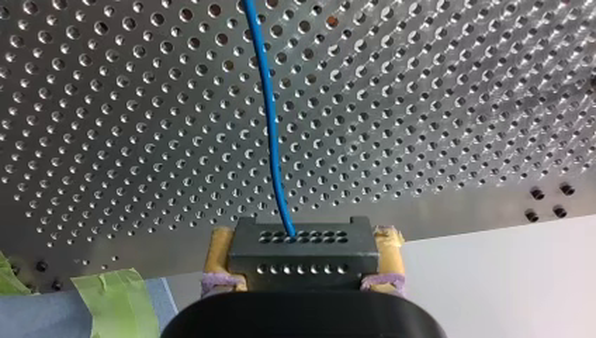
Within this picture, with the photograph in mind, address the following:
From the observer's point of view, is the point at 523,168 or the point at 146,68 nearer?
the point at 146,68

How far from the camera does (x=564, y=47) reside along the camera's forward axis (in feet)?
1.043

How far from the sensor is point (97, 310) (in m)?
0.465

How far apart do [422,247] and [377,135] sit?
6.23 inches

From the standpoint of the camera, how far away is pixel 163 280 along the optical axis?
1.563 ft

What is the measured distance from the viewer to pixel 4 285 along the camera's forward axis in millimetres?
425

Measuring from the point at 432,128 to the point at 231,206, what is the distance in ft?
0.638

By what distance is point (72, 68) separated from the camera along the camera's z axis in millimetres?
311

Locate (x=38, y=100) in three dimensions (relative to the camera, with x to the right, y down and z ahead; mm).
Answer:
(-199, -61, 323)

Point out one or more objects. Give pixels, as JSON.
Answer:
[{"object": "connector", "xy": [294, 248]}]

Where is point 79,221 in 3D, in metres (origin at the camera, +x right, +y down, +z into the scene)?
(-0.206, 0.038, 0.397)

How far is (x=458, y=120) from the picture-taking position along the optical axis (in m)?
0.363

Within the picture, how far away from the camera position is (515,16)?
0.305 m

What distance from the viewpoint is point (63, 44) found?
30.0 centimetres

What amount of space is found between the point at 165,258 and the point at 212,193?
99 millimetres

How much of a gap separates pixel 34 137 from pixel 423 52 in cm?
31.4

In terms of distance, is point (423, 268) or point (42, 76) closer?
point (42, 76)

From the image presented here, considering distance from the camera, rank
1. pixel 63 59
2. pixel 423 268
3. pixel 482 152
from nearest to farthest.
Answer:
pixel 63 59
pixel 482 152
pixel 423 268
